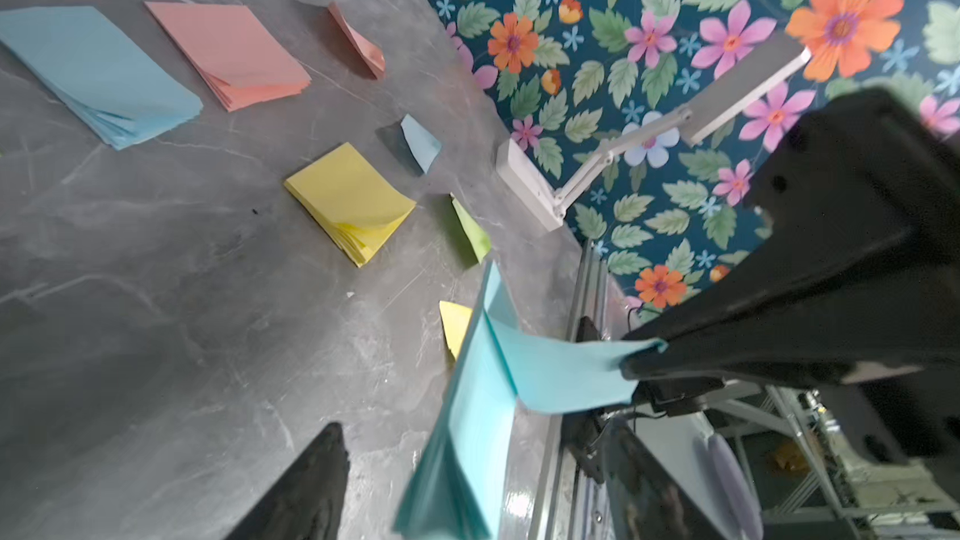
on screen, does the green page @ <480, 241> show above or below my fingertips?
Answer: above
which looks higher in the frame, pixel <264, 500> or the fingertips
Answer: the fingertips
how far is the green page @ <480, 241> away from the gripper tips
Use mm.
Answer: 323
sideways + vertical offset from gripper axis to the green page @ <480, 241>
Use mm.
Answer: left 3 / down 116
